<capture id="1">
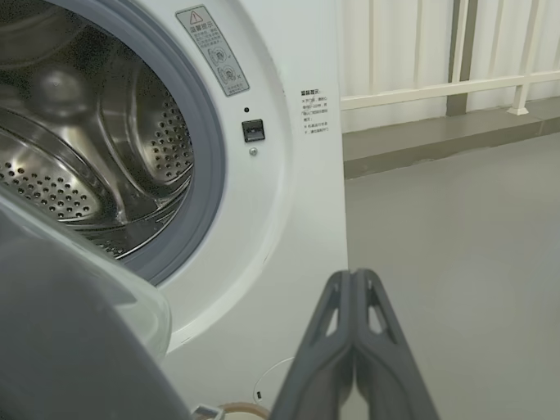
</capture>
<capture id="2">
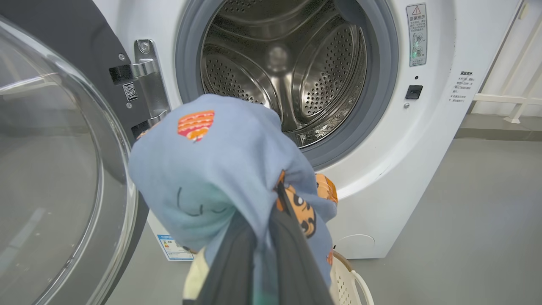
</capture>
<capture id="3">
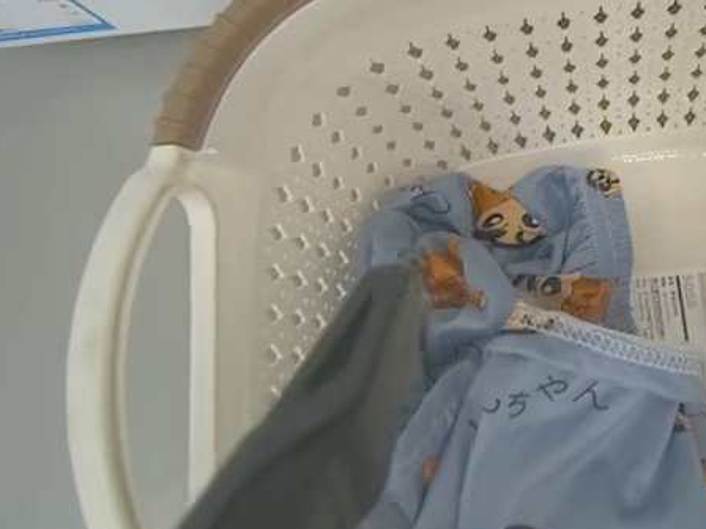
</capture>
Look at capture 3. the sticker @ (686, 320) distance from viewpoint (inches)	11.5
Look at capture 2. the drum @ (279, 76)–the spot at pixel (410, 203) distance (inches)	18.0
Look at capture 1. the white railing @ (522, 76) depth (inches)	57.1
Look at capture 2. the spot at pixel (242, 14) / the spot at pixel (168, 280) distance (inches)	27.0
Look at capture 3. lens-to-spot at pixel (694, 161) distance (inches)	11.7
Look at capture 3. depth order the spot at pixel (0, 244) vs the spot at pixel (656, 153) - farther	spot at pixel (0, 244)
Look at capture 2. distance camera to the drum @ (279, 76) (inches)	24.1
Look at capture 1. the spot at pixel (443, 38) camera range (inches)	55.2
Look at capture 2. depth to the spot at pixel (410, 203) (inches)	16.8
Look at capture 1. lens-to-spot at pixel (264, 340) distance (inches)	21.5
